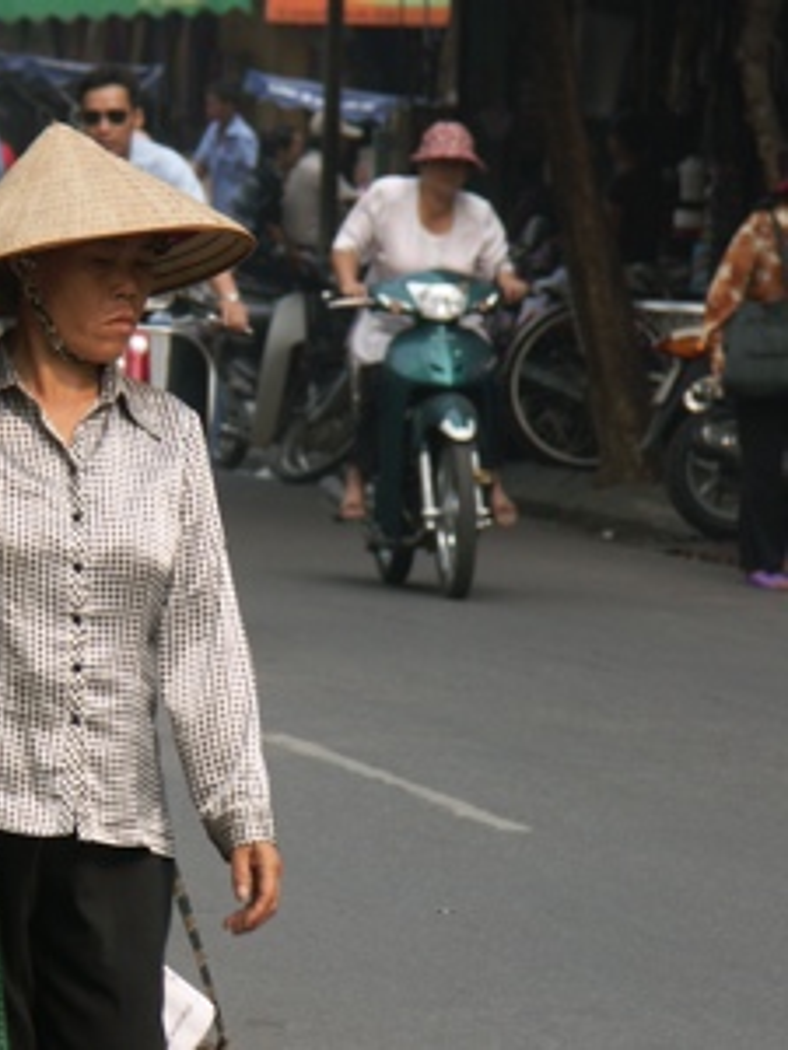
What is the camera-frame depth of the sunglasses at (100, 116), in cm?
2526.5
